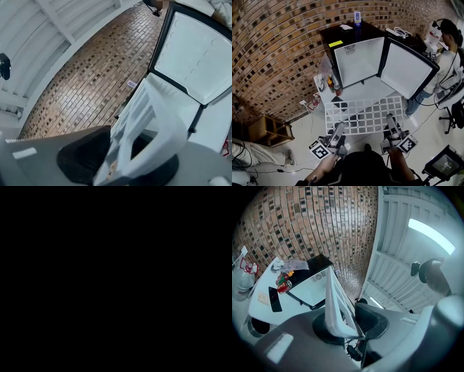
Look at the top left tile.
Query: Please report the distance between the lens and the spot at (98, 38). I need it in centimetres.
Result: 128.6 centimetres
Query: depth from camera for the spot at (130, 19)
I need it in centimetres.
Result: 129.8 centimetres
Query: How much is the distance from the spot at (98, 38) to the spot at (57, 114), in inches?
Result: 51.9 inches
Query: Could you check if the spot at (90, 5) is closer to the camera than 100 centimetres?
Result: No
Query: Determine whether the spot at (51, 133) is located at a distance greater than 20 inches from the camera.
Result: Yes
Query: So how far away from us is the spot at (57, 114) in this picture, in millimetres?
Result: 1060 millimetres
